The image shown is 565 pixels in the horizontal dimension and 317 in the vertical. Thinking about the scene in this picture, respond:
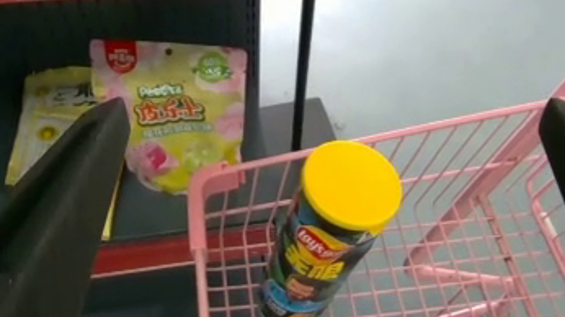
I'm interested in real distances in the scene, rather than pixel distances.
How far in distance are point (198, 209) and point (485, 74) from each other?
1345 millimetres

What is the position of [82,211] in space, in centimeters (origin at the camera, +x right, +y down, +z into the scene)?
(-3.6, 1.0, 9.7)

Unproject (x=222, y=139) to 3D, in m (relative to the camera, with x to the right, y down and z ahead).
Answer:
(-0.070, -0.021, 0.630)

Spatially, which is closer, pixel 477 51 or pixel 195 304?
pixel 195 304

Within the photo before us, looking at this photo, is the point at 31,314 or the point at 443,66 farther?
the point at 443,66

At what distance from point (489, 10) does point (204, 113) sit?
4.630 ft

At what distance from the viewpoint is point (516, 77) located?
155.9 cm

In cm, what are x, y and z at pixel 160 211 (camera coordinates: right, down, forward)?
(-15.2, 6.7, 67.2)

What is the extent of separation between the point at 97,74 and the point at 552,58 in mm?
1470

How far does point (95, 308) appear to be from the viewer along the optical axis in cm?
100.9

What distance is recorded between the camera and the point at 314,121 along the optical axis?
1.327m

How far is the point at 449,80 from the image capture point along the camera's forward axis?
1.545m

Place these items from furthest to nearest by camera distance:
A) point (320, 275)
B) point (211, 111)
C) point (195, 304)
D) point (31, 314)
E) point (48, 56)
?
point (195, 304) > point (48, 56) > point (211, 111) > point (320, 275) > point (31, 314)

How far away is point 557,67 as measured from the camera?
1.582 m

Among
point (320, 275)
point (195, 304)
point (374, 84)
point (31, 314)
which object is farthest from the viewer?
point (374, 84)

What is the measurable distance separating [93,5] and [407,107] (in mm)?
1014

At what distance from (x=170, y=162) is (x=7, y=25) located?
293 millimetres

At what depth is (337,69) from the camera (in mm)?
1552

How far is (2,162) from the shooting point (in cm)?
69.8

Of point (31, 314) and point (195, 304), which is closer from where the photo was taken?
point (31, 314)

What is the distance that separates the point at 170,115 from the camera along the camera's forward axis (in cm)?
60.2

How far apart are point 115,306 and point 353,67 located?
3.051 ft

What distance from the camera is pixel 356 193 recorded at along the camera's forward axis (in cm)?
34.4
